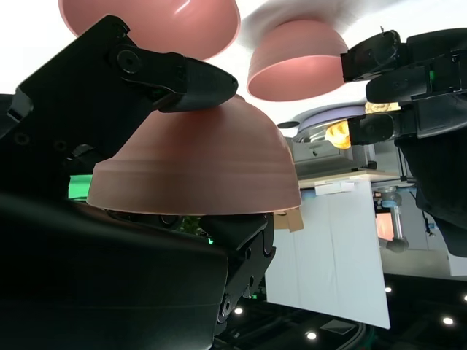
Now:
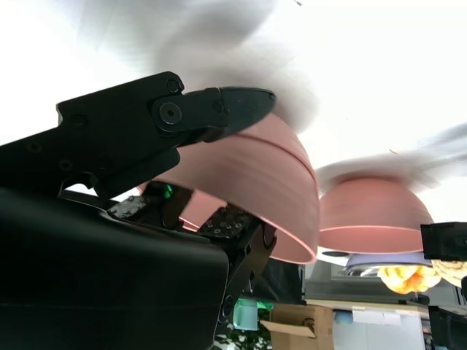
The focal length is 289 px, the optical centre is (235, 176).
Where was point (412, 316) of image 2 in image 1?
[363, 180]
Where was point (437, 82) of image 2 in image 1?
out of view
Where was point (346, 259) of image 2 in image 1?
[297, 128]
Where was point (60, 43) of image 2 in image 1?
out of view
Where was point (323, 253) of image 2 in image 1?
[277, 126]
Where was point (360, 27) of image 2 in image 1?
out of view
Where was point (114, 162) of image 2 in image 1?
on the gripper
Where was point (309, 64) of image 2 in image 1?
out of view
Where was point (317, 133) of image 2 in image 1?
out of view
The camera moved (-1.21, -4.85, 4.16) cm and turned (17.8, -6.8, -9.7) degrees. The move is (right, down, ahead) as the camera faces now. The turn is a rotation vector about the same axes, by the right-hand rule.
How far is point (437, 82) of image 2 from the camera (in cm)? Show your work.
Match in image 1: out of view, so can't triangulate
Estimated depth ≈ 17.2 cm
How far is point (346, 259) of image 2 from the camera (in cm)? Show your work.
Match in image 1: (297, 128)
Lens distortion: small
Corrected for the turn = (297, 128) rotated by (-17.8, 6.8, 9.7) degrees = (334, 233)
Disparity in y = 233 − 259 = -26 px
Pixels from centre = 233 − 176 = 57 px
Depth = (focal length × move down − pixels from centre × move ahead) ÷ disparity = (289 × (-4.85) − 57 × 4.16) ÷ (-26) = (-1401.65 − 237.12) ÷ (-26) = -1638.77 ÷ (-26) = 63.0 cm
